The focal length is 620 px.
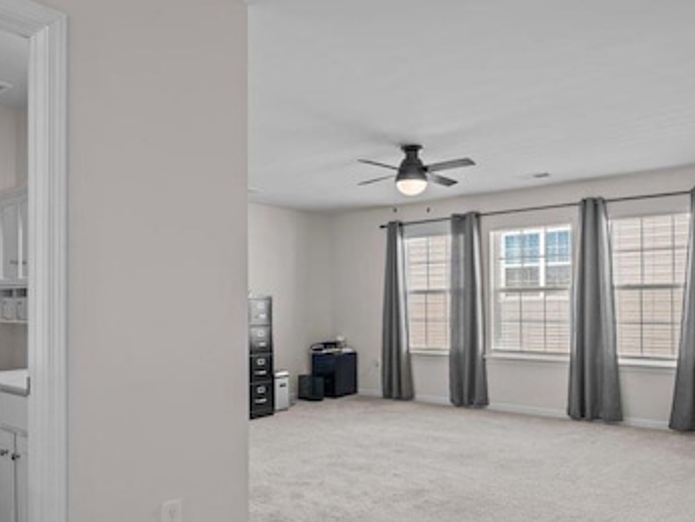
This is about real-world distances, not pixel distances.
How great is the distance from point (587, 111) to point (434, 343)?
4028mm

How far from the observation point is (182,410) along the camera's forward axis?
2.32 metres

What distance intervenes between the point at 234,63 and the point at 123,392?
1418 millimetres

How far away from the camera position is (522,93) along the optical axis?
13.0 feet

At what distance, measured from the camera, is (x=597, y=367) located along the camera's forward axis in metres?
6.30

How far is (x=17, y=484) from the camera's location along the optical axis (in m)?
2.48

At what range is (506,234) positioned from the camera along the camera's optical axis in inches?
286

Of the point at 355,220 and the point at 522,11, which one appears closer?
the point at 522,11

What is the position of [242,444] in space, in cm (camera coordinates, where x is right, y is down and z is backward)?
(-44, 78, -255)

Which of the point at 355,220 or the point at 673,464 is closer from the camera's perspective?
the point at 673,464

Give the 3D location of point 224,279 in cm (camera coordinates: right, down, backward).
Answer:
(-50, 8, -253)

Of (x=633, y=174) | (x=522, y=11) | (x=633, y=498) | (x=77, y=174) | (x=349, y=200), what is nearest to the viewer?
(x=77, y=174)

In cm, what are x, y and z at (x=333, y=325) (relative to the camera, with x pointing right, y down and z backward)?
(-20, 92, -862)

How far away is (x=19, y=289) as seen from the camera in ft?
11.6

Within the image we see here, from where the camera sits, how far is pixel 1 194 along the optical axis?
3.69 m

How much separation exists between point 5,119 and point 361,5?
2555 mm

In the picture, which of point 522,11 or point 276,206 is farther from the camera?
point 276,206

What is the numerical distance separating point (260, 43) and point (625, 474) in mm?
3731

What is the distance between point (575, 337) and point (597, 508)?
304cm

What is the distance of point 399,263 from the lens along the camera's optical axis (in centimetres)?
788

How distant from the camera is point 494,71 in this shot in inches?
142

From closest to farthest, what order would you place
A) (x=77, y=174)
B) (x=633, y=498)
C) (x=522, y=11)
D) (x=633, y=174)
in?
(x=77, y=174) → (x=522, y=11) → (x=633, y=498) → (x=633, y=174)

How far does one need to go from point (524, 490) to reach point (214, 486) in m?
2.38
